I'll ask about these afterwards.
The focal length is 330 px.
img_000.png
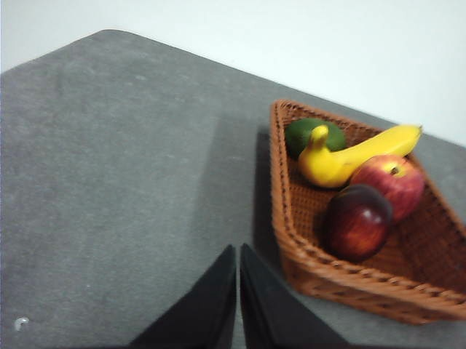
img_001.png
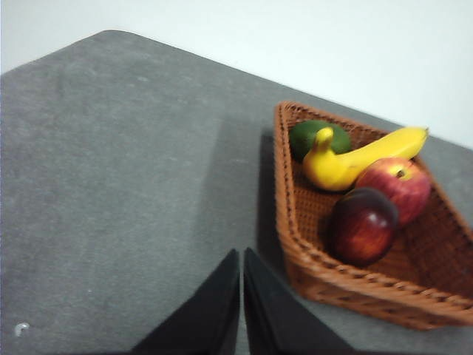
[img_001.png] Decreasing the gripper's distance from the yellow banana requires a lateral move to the right.
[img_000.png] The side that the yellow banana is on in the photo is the right.
